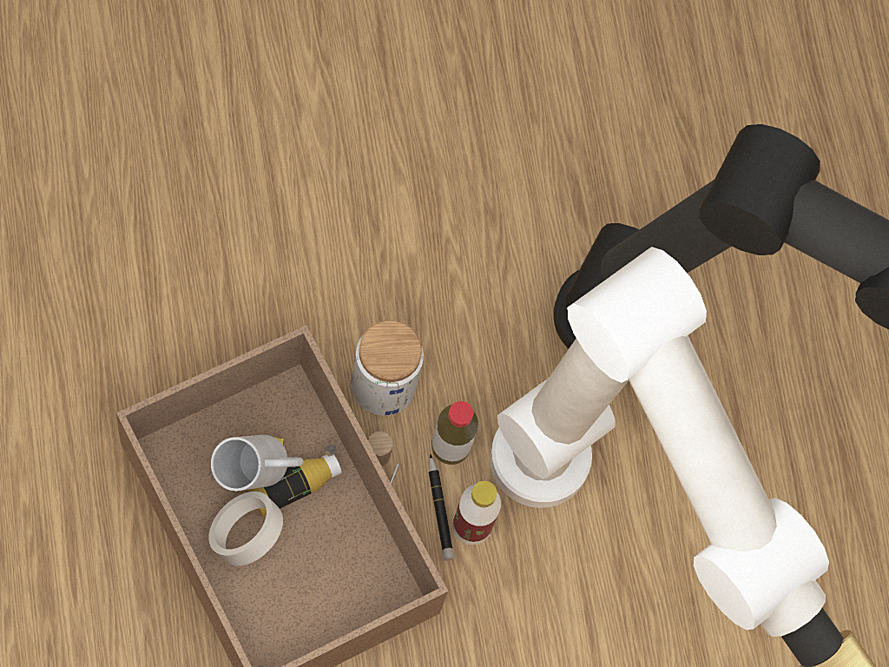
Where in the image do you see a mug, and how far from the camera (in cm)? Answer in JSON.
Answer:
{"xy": [250, 462], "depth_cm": 295.0}

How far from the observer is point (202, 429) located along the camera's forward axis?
3.01 meters

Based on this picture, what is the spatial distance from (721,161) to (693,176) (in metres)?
0.05

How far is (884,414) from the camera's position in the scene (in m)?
3.10

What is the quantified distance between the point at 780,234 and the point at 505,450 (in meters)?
0.59

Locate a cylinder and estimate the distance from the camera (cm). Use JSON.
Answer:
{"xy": [381, 445], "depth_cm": 297.3}

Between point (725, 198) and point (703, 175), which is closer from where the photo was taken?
point (725, 198)

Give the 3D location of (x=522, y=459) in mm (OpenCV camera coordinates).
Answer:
(96, 155, 2905)

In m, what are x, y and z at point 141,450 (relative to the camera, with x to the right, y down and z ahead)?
(-0.369, 0.142, 2.873)

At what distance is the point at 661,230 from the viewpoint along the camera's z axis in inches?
108.59

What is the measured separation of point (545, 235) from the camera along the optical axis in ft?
10.32

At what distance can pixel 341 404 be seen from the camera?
2916 millimetres

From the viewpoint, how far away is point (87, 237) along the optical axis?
3.09 m

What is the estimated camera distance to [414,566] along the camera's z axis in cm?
293.3

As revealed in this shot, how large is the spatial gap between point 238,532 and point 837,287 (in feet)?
2.84

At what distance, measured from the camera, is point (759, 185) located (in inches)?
100.15

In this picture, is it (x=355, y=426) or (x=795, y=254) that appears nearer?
(x=355, y=426)

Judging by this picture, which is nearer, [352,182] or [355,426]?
[355,426]

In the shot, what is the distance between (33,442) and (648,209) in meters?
0.87
